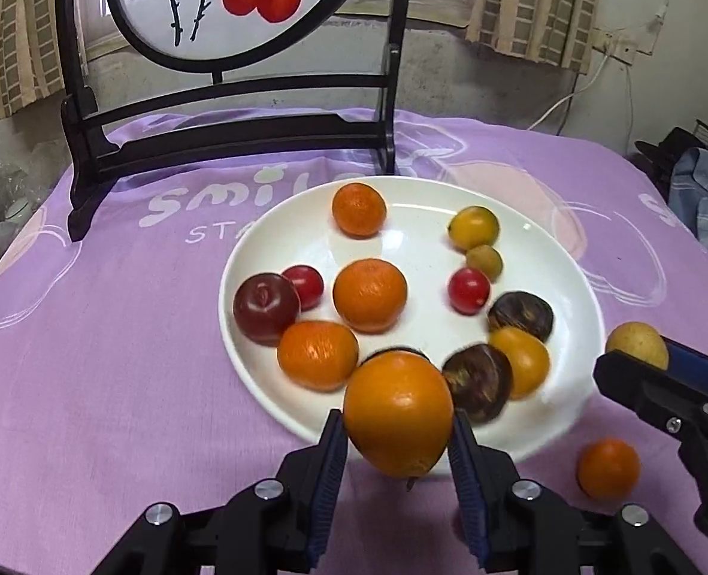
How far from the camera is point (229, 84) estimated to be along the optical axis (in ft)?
1.017

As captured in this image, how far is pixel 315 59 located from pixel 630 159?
1.109 m

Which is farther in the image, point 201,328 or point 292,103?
point 292,103

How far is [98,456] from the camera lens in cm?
16.6

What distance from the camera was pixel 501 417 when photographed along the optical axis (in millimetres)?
187

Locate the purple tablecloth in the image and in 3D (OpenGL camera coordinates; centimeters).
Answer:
(102, 415), at (-16.4, -7.5, -18.5)

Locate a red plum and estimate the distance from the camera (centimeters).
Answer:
[265,307], 19.6 centimeters

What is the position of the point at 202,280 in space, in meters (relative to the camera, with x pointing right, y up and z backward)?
(-0.115, 0.007, -0.264)

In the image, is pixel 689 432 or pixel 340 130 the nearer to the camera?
pixel 689 432

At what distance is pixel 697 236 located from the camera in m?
0.653

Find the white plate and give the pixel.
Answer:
(258, 392)

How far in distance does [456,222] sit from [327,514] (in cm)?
24.4

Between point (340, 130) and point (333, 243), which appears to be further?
point (340, 130)

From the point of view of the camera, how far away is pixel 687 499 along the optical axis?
0.459 feet

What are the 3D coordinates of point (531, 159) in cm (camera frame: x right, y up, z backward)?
(22.2, 17.2, -41.5)

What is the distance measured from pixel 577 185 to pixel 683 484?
1.173 feet

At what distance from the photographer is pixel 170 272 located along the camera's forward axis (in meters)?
0.270

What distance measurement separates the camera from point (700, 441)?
0.199 ft

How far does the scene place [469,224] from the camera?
0.893ft

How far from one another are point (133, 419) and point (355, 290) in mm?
159
